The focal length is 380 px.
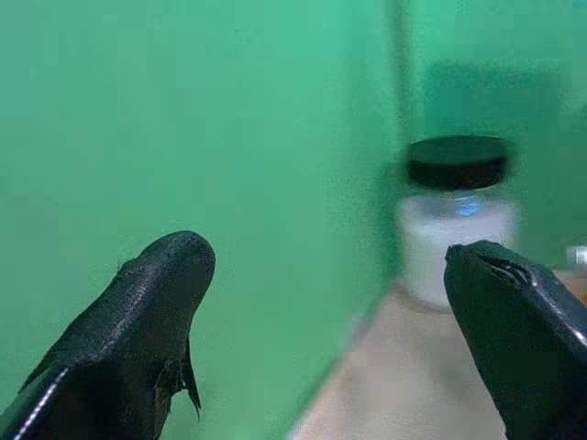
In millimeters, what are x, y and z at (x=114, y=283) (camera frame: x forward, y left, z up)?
(71, 34, -12)

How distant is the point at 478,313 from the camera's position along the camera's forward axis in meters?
0.08

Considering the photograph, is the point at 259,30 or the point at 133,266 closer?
the point at 133,266

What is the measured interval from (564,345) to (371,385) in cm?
31.1

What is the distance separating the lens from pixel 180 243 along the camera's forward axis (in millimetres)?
87

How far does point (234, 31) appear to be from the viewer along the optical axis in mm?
253

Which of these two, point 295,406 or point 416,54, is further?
point 416,54

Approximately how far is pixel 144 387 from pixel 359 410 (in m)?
0.30

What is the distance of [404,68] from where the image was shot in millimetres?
425

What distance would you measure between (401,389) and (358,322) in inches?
3.77

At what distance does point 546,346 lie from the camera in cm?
6.3

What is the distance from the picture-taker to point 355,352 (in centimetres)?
38.1

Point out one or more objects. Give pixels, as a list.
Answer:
- jar (456, 220)

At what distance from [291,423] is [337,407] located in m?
0.04

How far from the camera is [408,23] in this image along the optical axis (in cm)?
40.3

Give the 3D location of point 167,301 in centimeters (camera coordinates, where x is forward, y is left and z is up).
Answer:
(7.3, 2.5, -1.6)

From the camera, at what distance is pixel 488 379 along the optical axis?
0.08m

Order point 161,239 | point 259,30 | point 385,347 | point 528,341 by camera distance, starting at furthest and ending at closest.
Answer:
point 385,347
point 259,30
point 161,239
point 528,341
